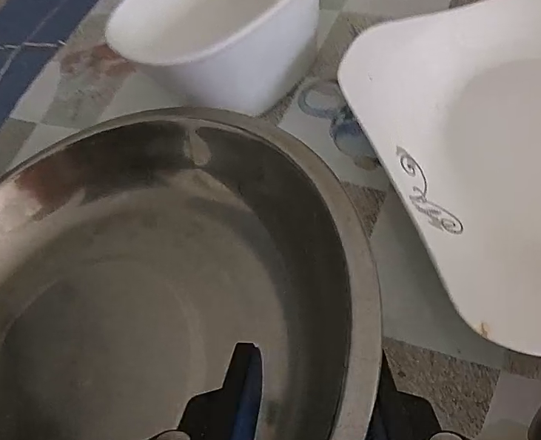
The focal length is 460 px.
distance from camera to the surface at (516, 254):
16 centimeters
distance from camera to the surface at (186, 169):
19 centimeters
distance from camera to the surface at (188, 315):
17 centimeters
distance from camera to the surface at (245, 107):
23 centimeters
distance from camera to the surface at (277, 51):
21 centimeters
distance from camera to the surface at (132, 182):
20 centimeters
